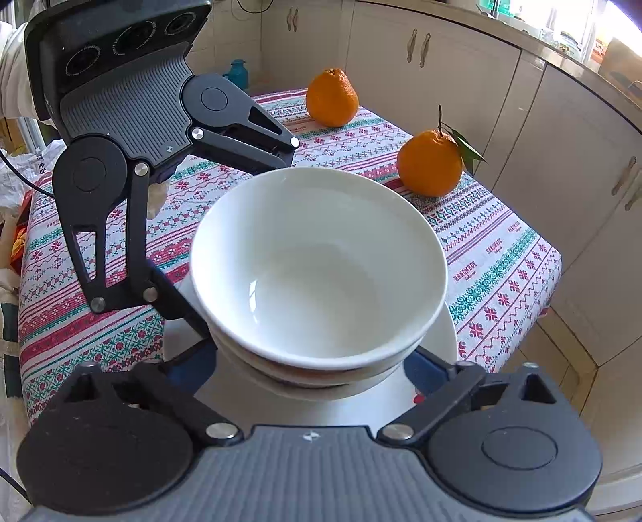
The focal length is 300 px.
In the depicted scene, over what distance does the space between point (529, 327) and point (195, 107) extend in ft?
1.133

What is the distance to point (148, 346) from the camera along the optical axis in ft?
0.645

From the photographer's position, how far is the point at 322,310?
0.140m

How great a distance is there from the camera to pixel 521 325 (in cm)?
23.7

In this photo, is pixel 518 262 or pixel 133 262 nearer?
pixel 133 262

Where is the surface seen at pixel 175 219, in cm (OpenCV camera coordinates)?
(-13.8, -5.7, 27.8)

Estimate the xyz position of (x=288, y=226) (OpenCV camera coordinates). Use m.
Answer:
(-0.011, -0.025, 0.149)

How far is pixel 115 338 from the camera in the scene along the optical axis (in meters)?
0.196

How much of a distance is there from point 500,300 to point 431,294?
20.1 cm

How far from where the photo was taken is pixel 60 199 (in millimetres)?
101

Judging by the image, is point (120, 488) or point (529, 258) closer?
point (120, 488)

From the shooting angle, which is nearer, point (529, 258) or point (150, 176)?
point (150, 176)

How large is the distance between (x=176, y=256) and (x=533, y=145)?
0.960 meters

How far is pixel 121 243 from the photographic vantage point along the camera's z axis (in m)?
0.253

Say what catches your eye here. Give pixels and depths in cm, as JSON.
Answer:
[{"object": "tablecloth", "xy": [481, 249], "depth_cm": 29.1}]

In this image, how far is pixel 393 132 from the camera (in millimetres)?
433

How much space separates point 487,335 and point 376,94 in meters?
1.178

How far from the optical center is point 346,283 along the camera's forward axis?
14.6 centimetres
